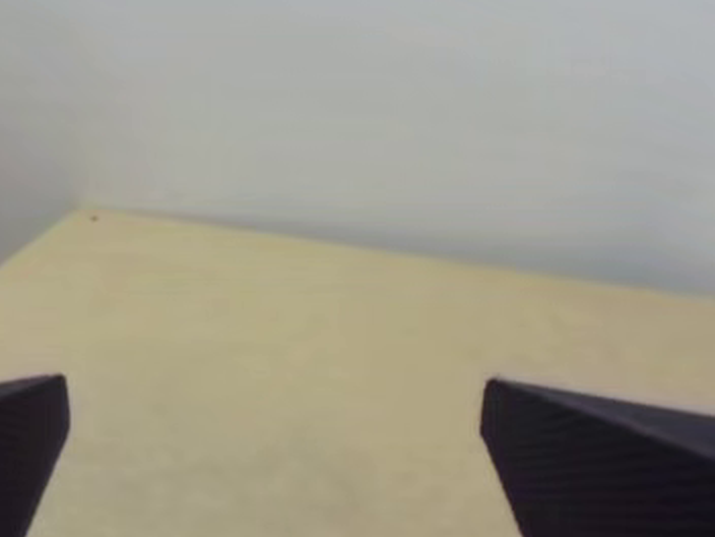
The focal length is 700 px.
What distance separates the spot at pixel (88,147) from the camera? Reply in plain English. Roughly 55.9 cm.
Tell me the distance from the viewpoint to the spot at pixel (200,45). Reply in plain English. It's roughly 52.7 cm from the lens.
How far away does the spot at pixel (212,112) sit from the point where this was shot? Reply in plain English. It's about 54.9 cm away.
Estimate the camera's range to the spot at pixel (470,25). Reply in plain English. 52.3 cm, roughly.
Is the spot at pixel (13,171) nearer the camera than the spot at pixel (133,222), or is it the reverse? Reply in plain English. The nearer one is the spot at pixel (133,222).
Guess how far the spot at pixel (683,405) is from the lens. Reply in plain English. 35.0 cm or so.
